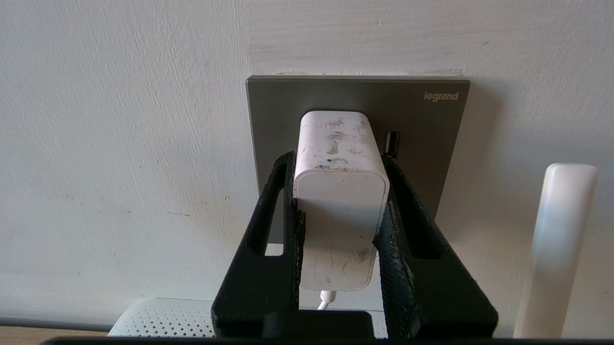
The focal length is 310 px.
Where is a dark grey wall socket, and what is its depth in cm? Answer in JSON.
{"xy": [412, 108], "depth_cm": 12.9}
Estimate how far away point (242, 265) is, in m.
0.078
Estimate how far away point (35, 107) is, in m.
0.151
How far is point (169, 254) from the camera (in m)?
0.194
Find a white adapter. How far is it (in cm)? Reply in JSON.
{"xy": [342, 183], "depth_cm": 9.8}
